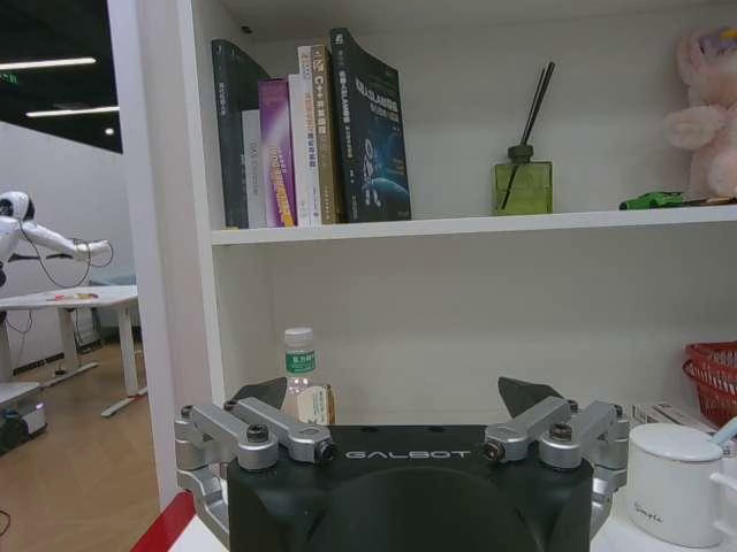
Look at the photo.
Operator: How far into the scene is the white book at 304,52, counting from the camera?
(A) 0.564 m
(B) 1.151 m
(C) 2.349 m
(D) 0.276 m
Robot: A
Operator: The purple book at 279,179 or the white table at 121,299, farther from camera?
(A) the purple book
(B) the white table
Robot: B
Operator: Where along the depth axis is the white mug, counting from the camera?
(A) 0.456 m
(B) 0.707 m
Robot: A
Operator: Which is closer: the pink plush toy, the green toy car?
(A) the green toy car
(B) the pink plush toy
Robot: A
